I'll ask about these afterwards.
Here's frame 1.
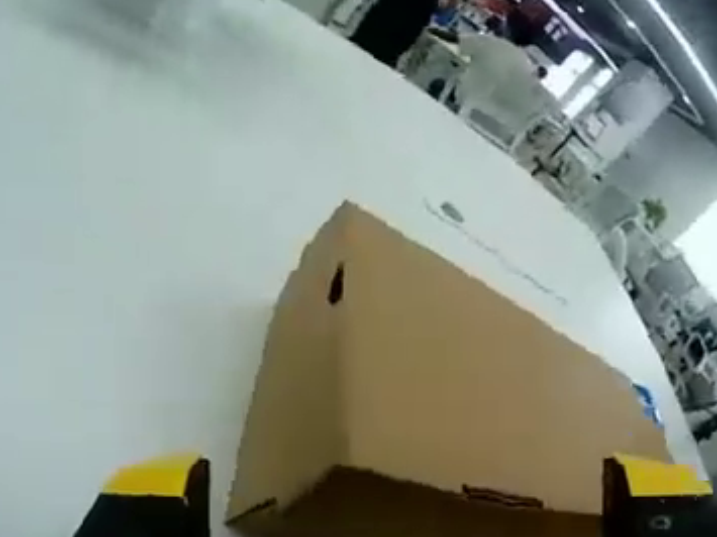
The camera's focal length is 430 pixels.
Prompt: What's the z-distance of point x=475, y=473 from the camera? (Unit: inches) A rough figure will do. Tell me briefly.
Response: Maybe 5in.

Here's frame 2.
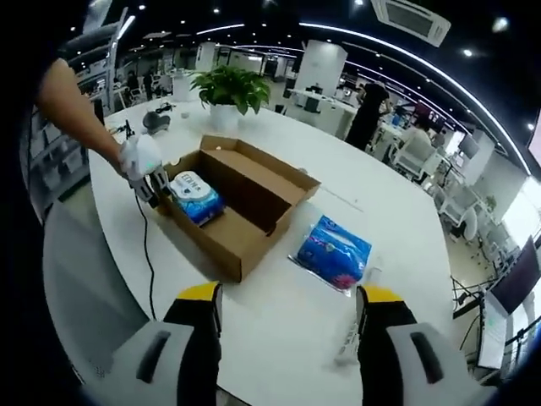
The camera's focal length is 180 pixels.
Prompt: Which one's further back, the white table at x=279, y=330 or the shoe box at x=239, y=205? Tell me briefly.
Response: The shoe box, by depth.

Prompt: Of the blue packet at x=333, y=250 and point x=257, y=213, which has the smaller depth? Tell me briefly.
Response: That would be the blue packet at x=333, y=250.

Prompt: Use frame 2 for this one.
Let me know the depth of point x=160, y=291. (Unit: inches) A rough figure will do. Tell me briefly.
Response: 9in.

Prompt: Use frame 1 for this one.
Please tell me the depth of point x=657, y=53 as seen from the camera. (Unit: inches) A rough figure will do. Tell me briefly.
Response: Looks like 160in.

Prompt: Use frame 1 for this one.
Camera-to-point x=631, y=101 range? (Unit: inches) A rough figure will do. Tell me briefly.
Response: 115in from the camera.

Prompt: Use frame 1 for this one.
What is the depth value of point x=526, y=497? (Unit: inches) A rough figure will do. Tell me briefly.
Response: Roughly 5in from the viewpoint.

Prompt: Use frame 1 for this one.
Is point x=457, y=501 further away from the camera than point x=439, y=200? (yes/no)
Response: no

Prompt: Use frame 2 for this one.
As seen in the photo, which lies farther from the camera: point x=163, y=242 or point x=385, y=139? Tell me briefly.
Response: The farther one is point x=385, y=139.

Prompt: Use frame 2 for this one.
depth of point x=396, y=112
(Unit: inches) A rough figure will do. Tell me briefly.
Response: Estimated at 165in.

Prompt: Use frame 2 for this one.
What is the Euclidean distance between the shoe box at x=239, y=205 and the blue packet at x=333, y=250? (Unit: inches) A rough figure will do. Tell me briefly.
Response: Straight line: 9in.

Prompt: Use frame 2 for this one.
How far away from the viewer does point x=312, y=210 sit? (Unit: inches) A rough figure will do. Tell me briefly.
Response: The camera is 19in from point x=312, y=210.

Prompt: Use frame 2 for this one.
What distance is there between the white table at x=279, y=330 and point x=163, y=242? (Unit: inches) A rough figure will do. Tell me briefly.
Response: It comes to 11in.

